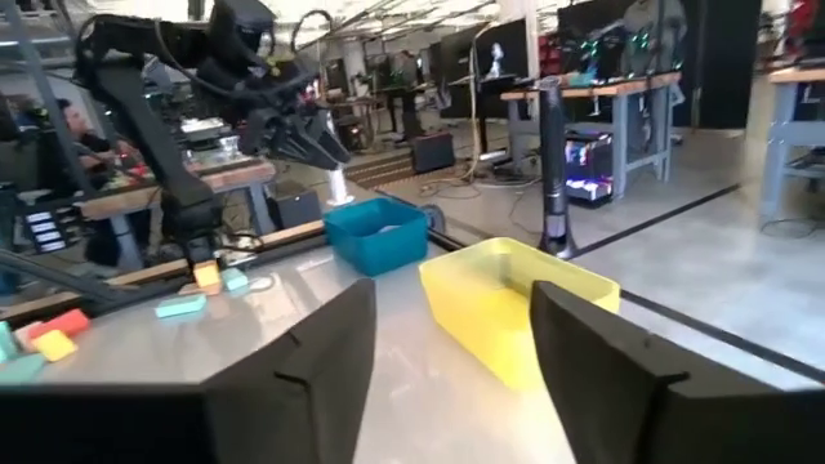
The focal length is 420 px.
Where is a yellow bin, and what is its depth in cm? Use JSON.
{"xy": [477, 279], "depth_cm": 52.2}
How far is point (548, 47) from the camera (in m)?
4.30
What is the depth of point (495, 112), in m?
4.76
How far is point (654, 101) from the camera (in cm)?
340.6
